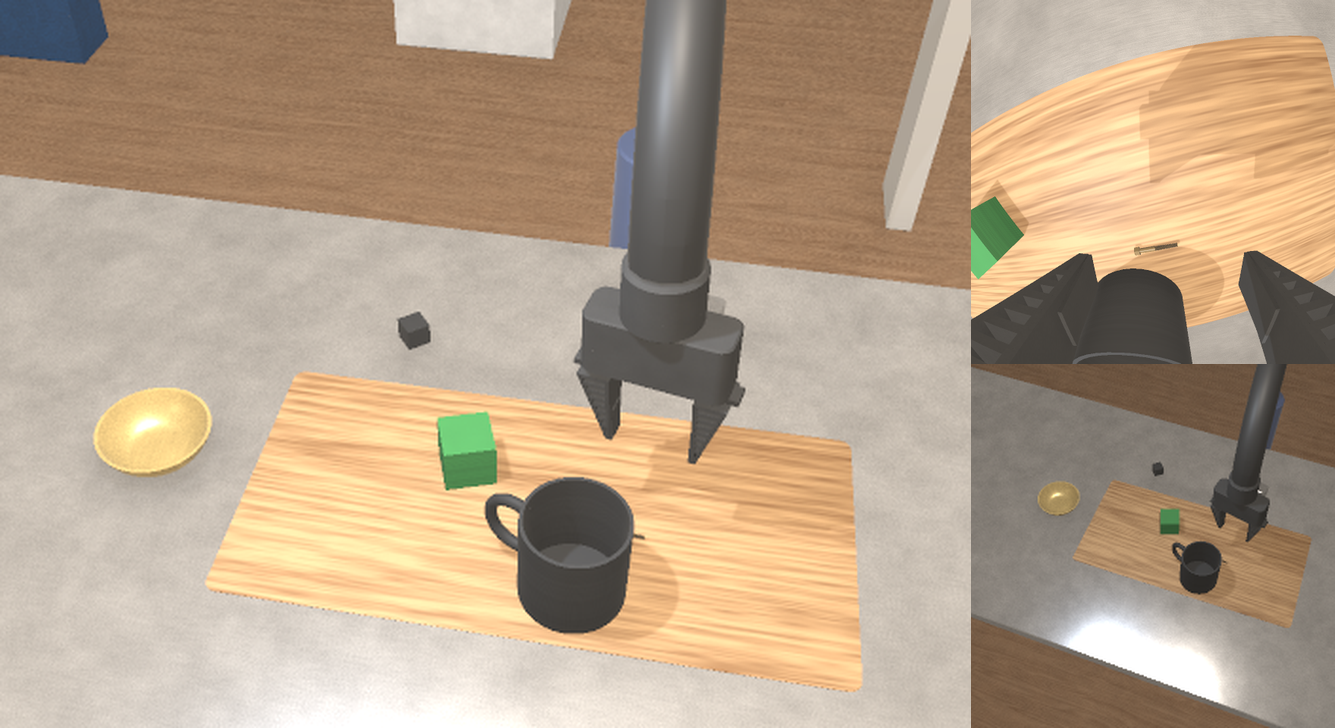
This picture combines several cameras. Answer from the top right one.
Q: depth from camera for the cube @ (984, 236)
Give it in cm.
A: About 12.8 centimetres.
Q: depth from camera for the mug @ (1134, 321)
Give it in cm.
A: About 11.8 centimetres.
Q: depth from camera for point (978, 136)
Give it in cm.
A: About 14.6 centimetres.
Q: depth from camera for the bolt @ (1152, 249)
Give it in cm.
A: About 16.3 centimetres.
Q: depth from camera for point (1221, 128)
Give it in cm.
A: About 14.4 centimetres.
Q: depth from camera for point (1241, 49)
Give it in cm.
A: About 12.8 centimetres.
